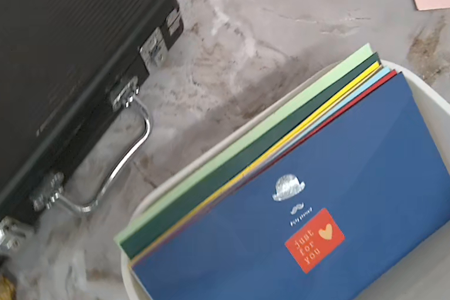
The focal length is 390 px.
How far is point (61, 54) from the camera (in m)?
0.345
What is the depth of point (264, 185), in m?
0.267
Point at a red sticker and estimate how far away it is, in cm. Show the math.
Position in the image: (317, 239)
Opposite edges: (295, 259), (335, 223)
Size in the image = √((335 − 295)² + (259 − 223)²) = 54 px
True size ≈ 3.6 cm
Distance from the camera = focal length × true size ÷ size in the image = 390 × 3.6 ÷ 54 = 26.0 cm
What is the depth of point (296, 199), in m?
0.269
